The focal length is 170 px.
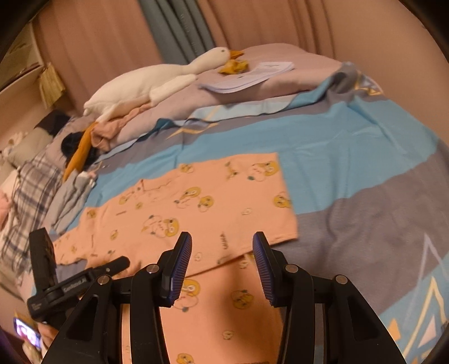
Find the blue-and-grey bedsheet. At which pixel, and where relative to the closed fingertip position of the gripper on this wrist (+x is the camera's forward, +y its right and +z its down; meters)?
(351, 157), offset (0.098, 0.210, -0.095)

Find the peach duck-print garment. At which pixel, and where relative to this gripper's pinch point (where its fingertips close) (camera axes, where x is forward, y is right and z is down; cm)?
(197,207), offset (13.7, -4.3, -1.3)

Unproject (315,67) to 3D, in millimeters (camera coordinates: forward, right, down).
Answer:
(398, 299, -411)

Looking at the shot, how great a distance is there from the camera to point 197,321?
0.16 m

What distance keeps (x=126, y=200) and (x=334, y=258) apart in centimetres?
39.7

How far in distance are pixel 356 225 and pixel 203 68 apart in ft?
3.04

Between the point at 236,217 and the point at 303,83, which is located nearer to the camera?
the point at 236,217

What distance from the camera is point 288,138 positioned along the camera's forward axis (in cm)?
30.9

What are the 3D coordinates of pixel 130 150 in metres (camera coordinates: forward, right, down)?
(0.505, -0.309, -0.140)

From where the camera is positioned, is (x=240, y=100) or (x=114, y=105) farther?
(x=114, y=105)

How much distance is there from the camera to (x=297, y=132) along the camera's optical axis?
313mm

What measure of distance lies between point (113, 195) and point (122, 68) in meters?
1.26

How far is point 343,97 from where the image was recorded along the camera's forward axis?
1.062ft

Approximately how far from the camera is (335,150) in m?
0.25

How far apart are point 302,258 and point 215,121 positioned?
15.67 inches

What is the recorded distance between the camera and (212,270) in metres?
0.20

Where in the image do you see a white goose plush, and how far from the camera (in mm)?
[157,81], 615 mm

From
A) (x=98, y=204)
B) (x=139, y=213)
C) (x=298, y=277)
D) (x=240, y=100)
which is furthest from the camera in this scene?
(x=240, y=100)

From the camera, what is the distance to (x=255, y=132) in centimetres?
35.0

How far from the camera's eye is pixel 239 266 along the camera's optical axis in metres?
0.19
